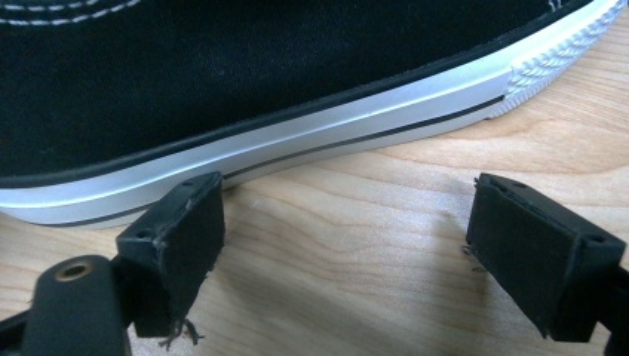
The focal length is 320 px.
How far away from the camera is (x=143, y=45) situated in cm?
6.8

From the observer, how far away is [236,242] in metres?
0.10

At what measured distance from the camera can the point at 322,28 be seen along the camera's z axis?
81 mm

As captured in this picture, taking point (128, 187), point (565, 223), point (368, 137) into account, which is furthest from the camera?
point (368, 137)

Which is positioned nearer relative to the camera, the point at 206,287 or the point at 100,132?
the point at 100,132

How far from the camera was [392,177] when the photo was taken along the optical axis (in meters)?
0.11

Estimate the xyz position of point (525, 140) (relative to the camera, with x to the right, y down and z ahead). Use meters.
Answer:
(0.077, -0.014, 0.117)

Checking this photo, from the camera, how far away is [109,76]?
68 millimetres

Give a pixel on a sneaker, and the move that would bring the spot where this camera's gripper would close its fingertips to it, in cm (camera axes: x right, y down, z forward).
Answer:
[260, 82], offset (-2.2, -3.0, -3.2)

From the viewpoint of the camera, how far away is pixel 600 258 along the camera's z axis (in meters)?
0.06

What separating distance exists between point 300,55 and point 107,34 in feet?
0.14

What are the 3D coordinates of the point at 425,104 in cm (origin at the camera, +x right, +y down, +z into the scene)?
(3.4, -2.2, 9.8)

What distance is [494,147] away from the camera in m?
0.12

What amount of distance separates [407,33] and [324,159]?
0.155 feet

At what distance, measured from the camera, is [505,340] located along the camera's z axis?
87 millimetres

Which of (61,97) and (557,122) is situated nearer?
(61,97)

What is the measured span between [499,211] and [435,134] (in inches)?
1.80

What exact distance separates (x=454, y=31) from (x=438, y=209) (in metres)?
0.05

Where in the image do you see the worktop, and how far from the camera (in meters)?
(356, 223), 0.103 meters
